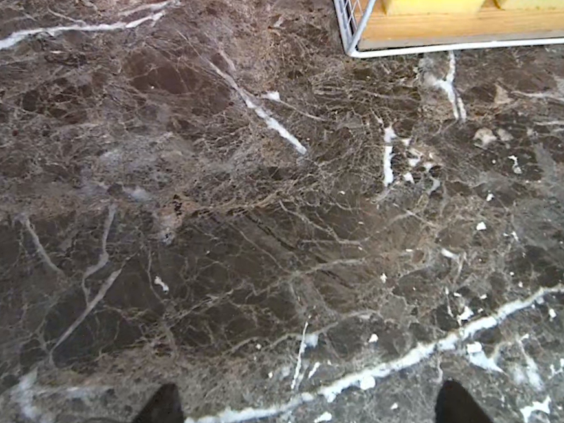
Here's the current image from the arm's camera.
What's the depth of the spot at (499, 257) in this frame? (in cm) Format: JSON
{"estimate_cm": 26.3}
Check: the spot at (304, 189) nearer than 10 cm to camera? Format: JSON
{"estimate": false}
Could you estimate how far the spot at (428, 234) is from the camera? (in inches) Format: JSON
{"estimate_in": 10.3}
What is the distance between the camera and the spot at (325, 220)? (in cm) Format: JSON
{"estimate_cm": 25.9}
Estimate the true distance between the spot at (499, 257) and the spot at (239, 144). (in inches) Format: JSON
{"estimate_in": 6.7}
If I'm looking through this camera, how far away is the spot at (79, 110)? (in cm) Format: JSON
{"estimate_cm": 26.6}
